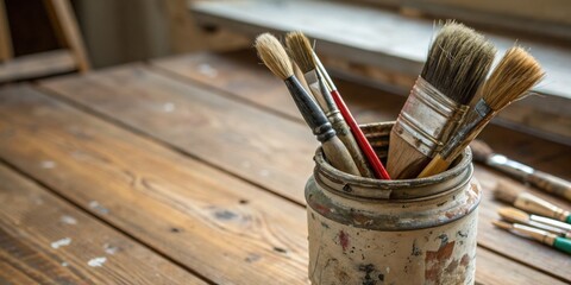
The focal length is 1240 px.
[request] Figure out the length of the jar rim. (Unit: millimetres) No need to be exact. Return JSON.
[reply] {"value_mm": 82}
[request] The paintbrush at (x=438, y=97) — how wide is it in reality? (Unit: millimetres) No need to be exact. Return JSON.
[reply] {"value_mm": 32}
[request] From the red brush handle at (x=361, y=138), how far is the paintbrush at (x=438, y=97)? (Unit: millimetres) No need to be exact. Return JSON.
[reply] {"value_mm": 50}
